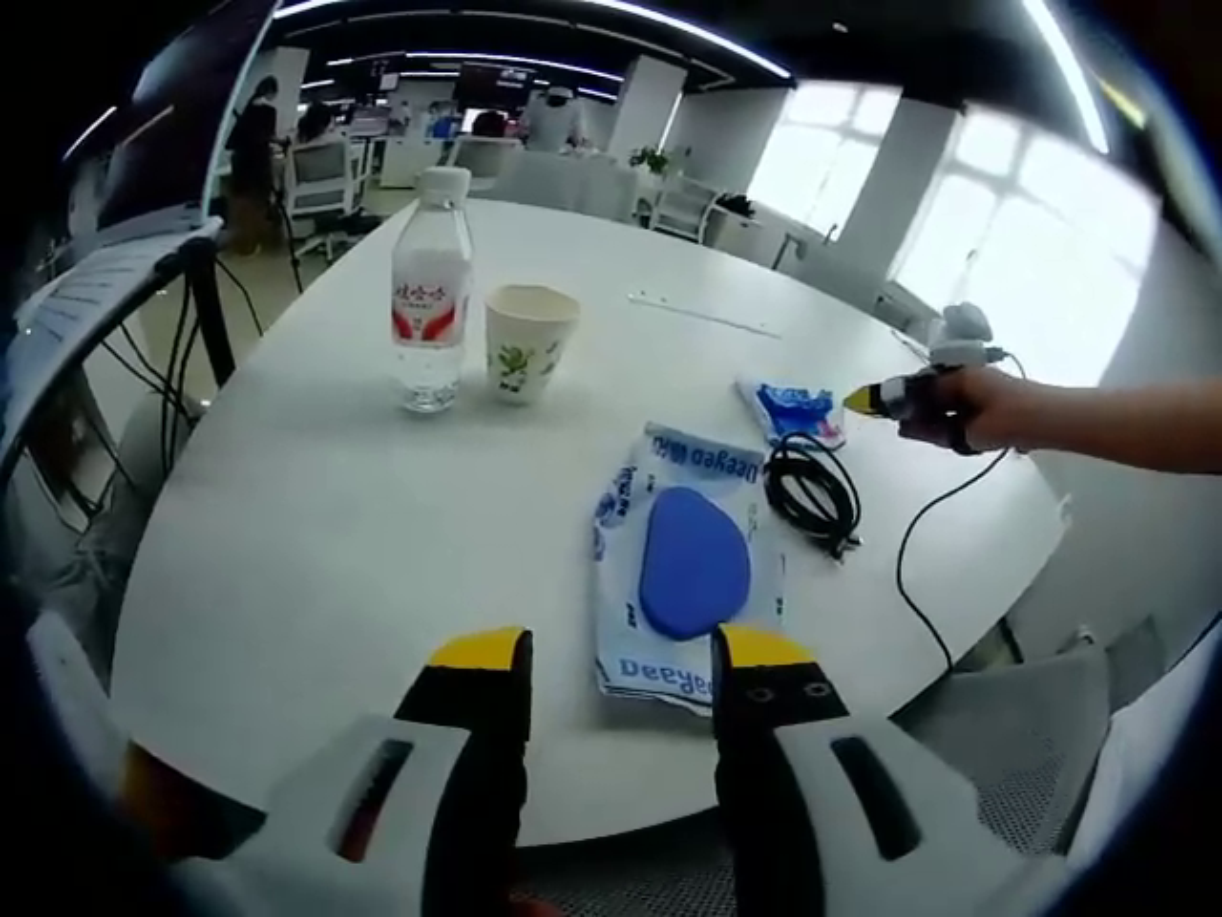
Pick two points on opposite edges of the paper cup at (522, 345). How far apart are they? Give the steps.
Actual size ≈ 5.9 cm
Edges: (487, 345), (566, 345)
Size in pixels = 566 − 487 = 79 px
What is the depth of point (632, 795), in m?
0.141
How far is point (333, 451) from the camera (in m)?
0.226
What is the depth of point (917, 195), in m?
1.897
